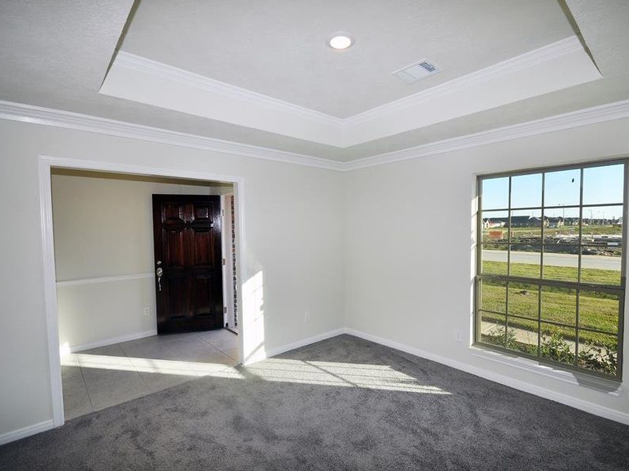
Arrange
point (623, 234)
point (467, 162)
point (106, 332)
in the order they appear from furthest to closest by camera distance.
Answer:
point (106, 332) → point (467, 162) → point (623, 234)

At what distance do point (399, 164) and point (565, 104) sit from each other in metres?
1.85

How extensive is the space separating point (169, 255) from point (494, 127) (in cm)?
460

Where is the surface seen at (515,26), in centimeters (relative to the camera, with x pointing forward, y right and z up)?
(197, 124, 129)

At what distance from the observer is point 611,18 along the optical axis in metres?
1.45

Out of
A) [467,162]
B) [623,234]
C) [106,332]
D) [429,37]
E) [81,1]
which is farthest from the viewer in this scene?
[106,332]

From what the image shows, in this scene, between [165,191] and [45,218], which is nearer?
[45,218]

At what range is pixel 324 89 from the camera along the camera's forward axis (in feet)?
9.54

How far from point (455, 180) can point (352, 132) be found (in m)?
1.25

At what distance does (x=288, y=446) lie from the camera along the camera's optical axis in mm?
2466

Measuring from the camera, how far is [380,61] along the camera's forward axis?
2.41 meters

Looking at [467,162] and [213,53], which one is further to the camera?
[467,162]

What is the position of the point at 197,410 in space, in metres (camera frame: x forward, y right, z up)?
(2.98, -1.03, -1.56)

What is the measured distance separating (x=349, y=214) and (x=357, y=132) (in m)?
1.44

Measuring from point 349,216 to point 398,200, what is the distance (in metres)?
0.92

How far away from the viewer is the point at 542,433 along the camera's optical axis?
2440mm

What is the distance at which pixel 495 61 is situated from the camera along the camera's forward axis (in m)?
2.39

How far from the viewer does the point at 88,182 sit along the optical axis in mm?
4635

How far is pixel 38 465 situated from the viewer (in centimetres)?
239

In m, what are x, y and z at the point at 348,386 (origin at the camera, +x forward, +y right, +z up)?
(3.32, 0.35, -1.53)

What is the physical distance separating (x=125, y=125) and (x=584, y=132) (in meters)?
3.99

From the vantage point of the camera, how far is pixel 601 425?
8.19 feet

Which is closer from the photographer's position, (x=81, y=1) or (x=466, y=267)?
(x=81, y=1)
